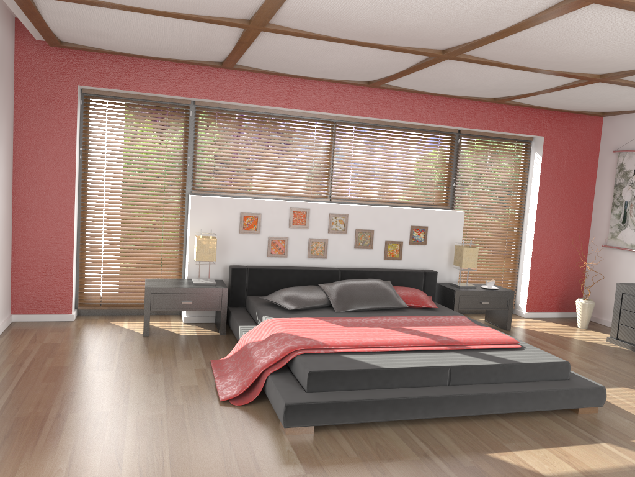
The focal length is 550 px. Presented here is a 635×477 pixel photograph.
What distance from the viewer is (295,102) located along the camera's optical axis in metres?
5.39

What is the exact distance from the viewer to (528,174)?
649 centimetres

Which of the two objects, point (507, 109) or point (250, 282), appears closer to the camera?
point (250, 282)

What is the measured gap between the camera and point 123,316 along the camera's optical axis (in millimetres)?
5284

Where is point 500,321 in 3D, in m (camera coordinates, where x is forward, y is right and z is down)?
(5.85, 1.95, 0.88)

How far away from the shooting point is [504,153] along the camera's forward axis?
6342 mm

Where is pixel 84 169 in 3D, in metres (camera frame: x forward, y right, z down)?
(5.07, -2.15, -0.63)

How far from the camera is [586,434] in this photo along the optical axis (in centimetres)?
330

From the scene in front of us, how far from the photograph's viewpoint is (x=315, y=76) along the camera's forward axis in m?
5.02

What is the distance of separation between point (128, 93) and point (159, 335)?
2.23 meters

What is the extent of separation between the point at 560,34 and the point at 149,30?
2.62 metres

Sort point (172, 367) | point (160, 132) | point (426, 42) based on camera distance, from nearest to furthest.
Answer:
1. point (426, 42)
2. point (172, 367)
3. point (160, 132)

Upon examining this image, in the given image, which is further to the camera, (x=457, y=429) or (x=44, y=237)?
(x=44, y=237)

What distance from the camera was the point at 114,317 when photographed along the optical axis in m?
5.24

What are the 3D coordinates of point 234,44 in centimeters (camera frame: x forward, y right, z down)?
(407, -61, -144)

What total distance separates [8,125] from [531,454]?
4537mm

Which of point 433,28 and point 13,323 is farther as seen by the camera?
point 13,323

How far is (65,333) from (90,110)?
2.02 metres

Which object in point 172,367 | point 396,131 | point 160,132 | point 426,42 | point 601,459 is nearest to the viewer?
point 601,459

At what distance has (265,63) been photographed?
456 centimetres

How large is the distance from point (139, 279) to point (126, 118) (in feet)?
5.02

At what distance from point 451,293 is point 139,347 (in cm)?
305

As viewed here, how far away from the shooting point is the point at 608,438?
3257mm
